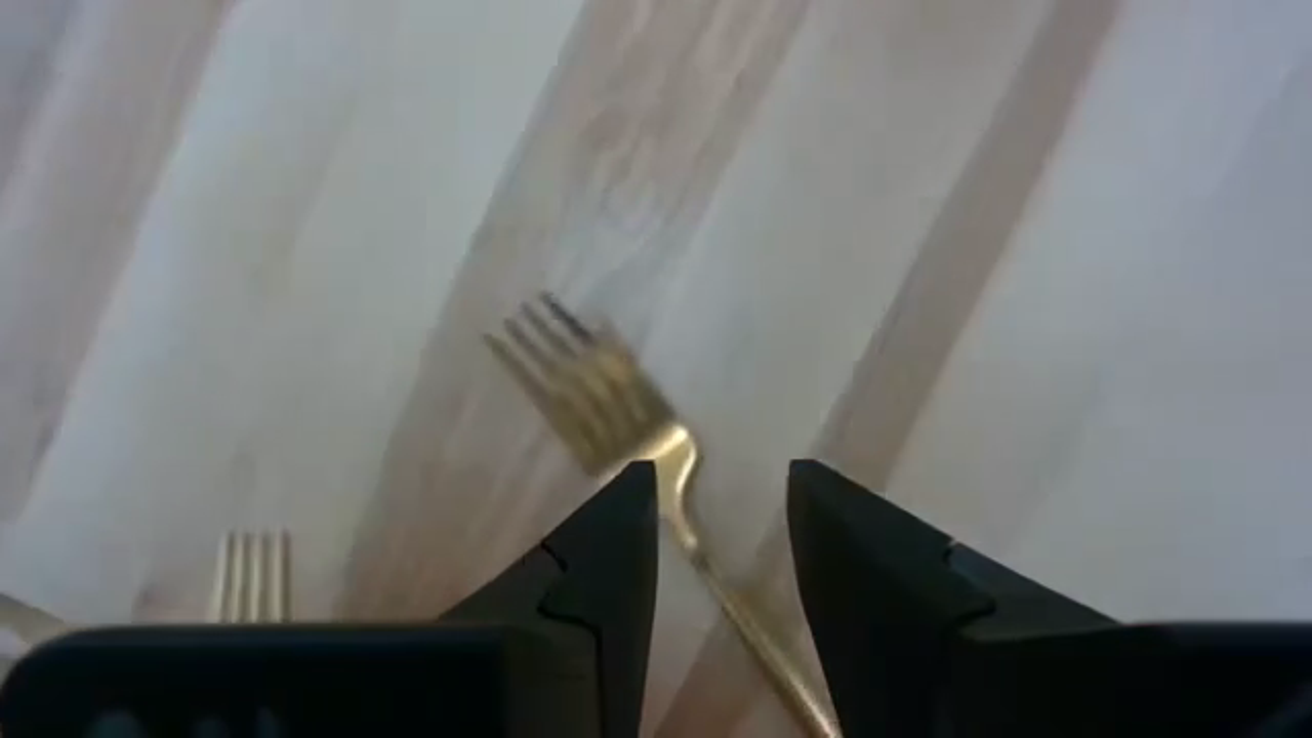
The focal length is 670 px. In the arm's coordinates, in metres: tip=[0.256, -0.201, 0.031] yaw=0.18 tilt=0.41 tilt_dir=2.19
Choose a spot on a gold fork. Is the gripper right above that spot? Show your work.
Gold fork: at (613, 429)
Where the gripper would land: (739, 466)
Gap right in the image ≈ -0.028 m
Gap up in the image ≈ 0.008 m
Image right, in the arm's axes = (cos(yaw), sin(yaw)) = (cos(0.18), sin(0.18)) = (0.984, 0.179)
Image up, in the arm's axes = (-sin(yaw), cos(yaw)) = (-0.179, 0.984)
Move = gap right × image right + gap up × image up = -0.028 × (0.984, 0.179) + 0.008 × (-0.179, 0.984) = (-0.029, 0.003) m
New position = tip + move = (0.256, -0.201) + (-0.029, 0.003) = (0.227, -0.198) m
Length of the move = √((-0.029)² + 0.003²) = 0.029 m
Lined up (within 0.02 m)? 0.029 ≥ 0.02, so no
